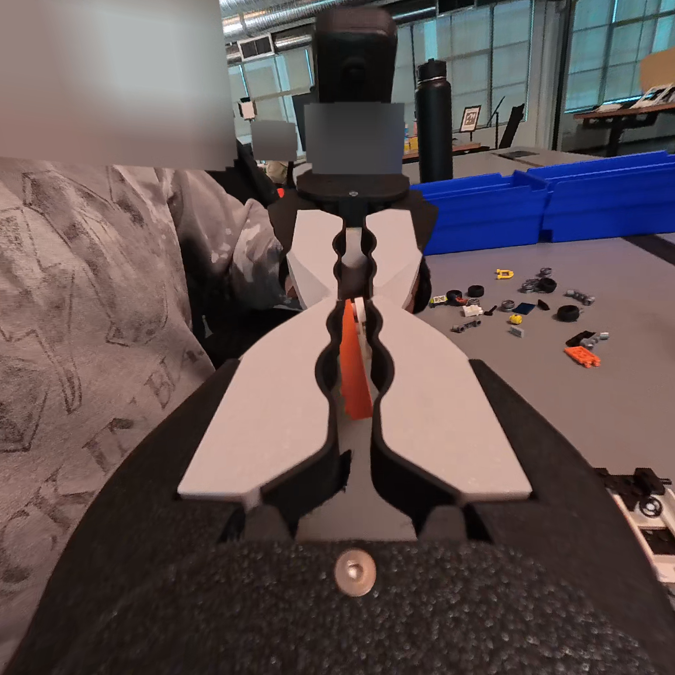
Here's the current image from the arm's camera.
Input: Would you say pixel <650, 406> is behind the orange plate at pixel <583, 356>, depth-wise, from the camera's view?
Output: no
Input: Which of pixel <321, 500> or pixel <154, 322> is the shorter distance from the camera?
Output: pixel <321, 500>
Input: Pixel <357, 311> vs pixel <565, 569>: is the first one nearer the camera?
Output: no
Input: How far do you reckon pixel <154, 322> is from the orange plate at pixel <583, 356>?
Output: about 37.5cm
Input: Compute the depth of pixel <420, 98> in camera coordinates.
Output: about 84.0cm
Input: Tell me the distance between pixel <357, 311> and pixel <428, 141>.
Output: about 91.9cm
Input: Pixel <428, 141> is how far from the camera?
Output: about 87.6cm
